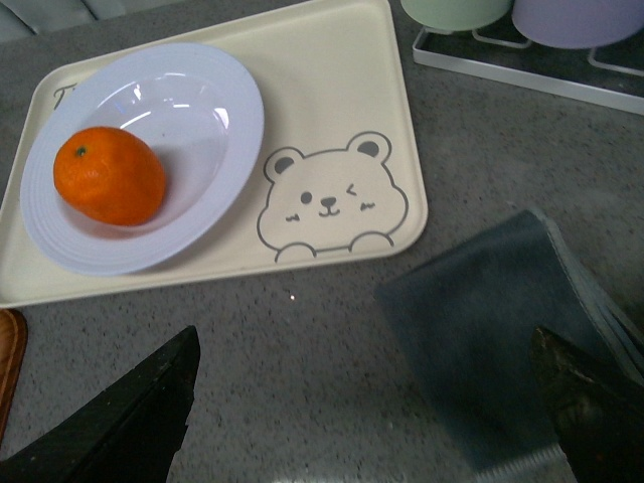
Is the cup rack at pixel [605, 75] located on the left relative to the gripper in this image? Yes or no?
no
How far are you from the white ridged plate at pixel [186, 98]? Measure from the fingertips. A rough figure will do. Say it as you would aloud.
thirteen inches
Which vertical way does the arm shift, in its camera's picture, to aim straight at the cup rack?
up
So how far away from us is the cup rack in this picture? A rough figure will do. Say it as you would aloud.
eleven inches
